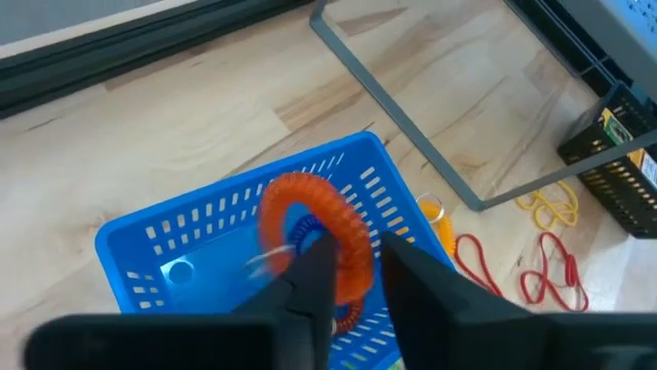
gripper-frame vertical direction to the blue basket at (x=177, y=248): down
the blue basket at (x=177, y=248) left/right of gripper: left
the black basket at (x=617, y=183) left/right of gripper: right
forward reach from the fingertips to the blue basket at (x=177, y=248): 6.4 centimetres
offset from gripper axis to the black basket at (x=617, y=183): right by 28.3 centimetres, then down by 5.5 centimetres
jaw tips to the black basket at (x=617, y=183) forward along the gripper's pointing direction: 22.3 centimetres
